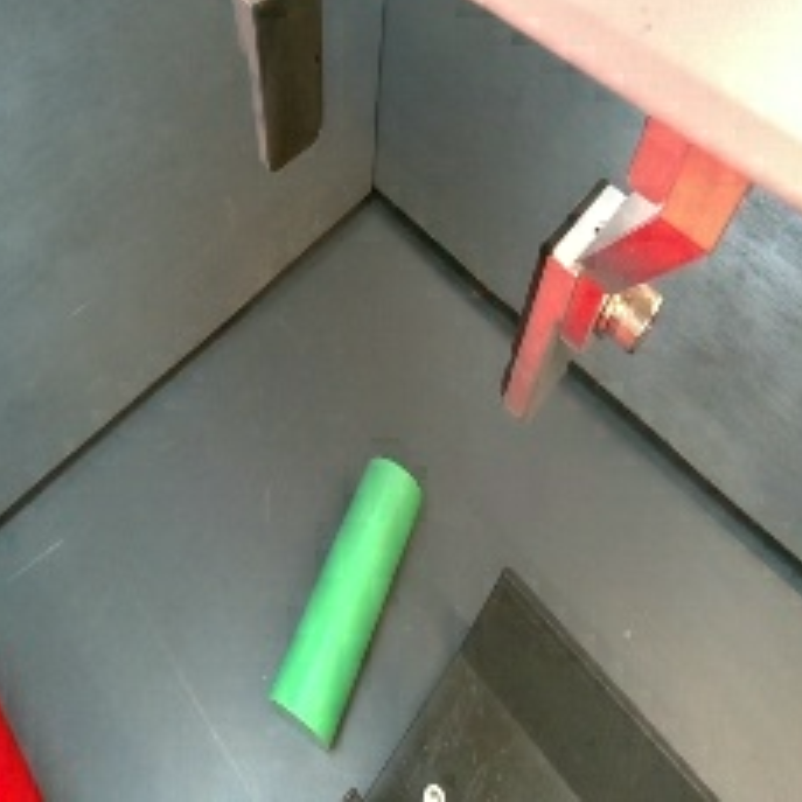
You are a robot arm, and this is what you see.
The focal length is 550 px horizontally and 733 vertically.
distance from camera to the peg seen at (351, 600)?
25.0cm.

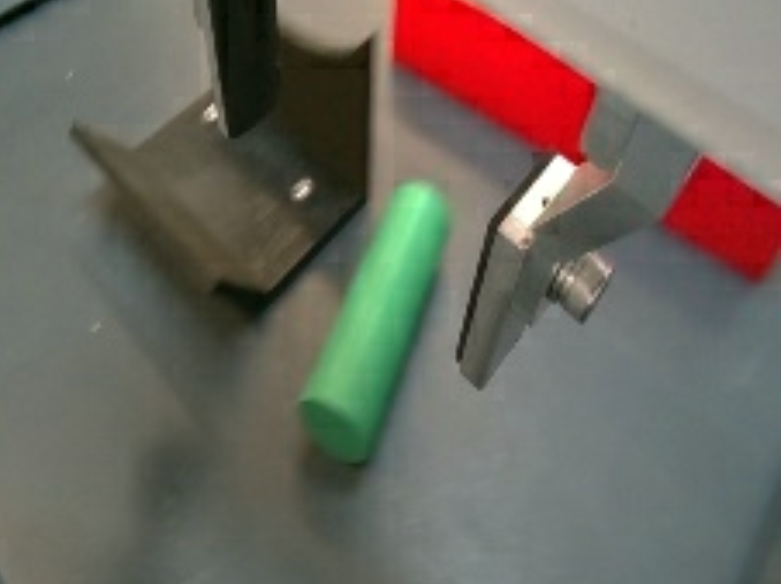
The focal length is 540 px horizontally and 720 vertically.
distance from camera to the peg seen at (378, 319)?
22.4cm.

